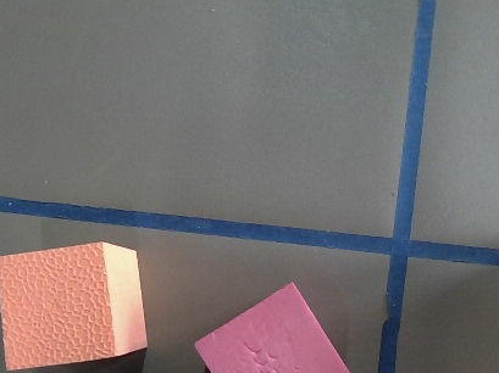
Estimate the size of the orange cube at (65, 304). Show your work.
True size ~ 7.8 cm
Edges: (1, 312), (140, 296)
Size in the image = sqrt((140 - 1)**2 + (312 - 296)**2) = 140 px
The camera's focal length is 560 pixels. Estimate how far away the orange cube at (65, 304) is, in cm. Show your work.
Distance = focal length * true size / size in the image = 560 * 7.8 / 140 = 31.2 cm
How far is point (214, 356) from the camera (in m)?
0.285
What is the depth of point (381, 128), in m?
0.340
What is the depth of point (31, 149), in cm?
36.0
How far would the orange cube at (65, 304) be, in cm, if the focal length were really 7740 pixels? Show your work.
Distance = focal length * true size / size in the image = 7740 * 7.8 / 140 = 431.2 cm
